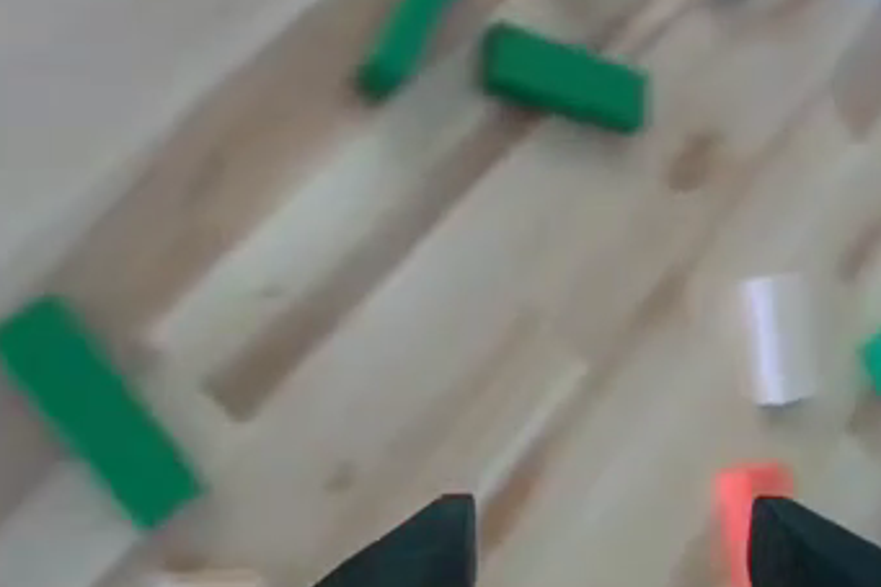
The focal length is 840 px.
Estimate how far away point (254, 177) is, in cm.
29.0
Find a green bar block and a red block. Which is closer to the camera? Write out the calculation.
Green bar block: pixel (60, 368), depth ~ 24.8 cm
Red block: pixel (737, 477), depth ~ 40.1 cm
Compare the depths: 24.8 < 40.1
Closer: green bar block
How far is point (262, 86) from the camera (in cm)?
29.2
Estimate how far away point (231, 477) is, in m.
0.283
